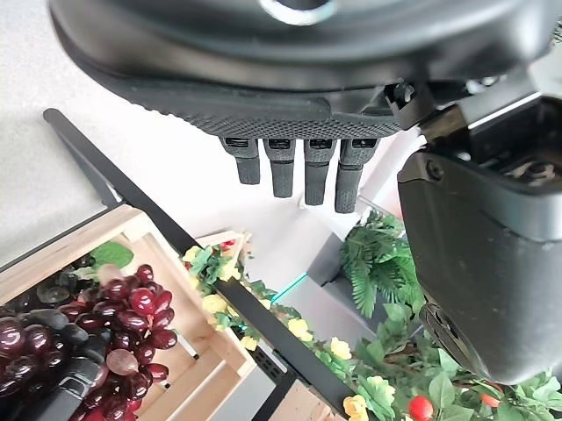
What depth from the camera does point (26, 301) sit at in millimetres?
350

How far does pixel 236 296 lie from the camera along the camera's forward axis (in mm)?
395

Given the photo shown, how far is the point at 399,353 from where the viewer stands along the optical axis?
1197 millimetres

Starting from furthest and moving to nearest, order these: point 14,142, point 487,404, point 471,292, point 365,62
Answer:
point 487,404 > point 14,142 > point 471,292 > point 365,62

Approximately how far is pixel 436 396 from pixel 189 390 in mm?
750

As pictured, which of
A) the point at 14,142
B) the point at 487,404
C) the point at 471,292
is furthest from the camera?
the point at 487,404

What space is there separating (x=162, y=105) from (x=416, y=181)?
0.067 meters

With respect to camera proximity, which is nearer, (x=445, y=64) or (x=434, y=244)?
(x=445, y=64)

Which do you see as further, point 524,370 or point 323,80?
point 524,370

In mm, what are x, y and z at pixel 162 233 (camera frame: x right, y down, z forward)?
(-206, 23, 423)

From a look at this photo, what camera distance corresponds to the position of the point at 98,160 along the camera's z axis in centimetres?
51.0

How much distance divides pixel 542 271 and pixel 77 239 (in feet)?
1.556

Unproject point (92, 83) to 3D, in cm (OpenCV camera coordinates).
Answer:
(-43.1, -29.0, 57.8)

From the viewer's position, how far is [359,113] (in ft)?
0.231

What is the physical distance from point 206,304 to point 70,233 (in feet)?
0.741

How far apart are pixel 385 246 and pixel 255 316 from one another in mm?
1293

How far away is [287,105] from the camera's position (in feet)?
0.202

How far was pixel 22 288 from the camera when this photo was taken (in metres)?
0.321

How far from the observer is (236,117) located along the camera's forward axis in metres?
0.070

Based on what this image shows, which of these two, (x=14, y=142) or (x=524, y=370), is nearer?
(x=524, y=370)

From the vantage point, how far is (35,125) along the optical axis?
1.770 ft

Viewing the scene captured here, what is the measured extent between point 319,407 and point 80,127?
2.377 feet

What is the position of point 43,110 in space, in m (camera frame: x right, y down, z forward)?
(-0.500, -0.218, 0.536)
